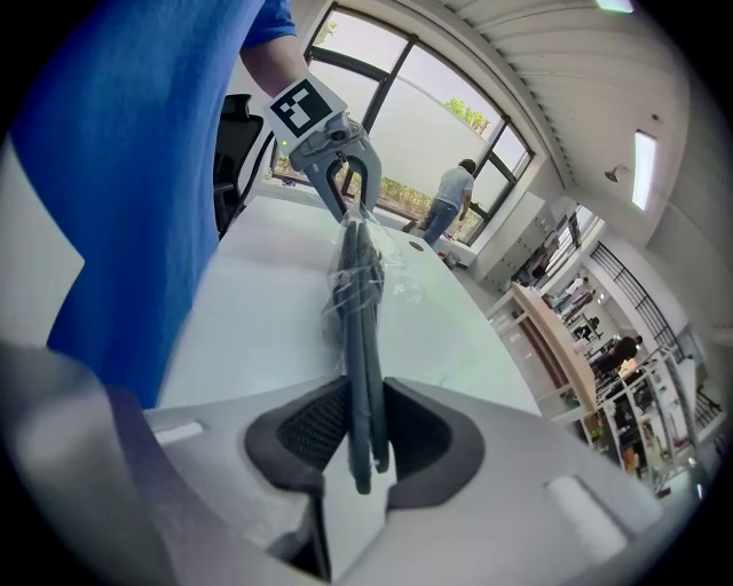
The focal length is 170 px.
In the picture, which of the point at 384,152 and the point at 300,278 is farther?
the point at 384,152

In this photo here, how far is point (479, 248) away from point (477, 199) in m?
0.92

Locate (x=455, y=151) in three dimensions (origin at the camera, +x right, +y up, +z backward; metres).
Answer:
(1.231, 1.973, -1.849)

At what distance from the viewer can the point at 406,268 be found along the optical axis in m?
0.42

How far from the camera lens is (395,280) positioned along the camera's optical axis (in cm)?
36.7

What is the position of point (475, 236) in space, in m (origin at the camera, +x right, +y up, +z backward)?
(2.125, 1.104, -2.953)

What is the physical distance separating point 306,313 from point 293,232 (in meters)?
0.21

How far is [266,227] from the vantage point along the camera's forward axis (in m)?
0.32

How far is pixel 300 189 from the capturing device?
179.9 centimetres

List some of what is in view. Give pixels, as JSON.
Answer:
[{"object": "dark footwear", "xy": [361, 333]}]

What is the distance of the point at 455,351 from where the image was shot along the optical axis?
0.28m

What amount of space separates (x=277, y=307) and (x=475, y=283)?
3.45 metres

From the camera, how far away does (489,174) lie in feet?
7.00

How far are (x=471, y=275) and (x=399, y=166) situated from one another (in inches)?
91.97

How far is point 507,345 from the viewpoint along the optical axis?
2.03m

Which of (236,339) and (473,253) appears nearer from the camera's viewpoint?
(236,339)

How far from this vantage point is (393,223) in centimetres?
222.9

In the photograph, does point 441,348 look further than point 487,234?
No
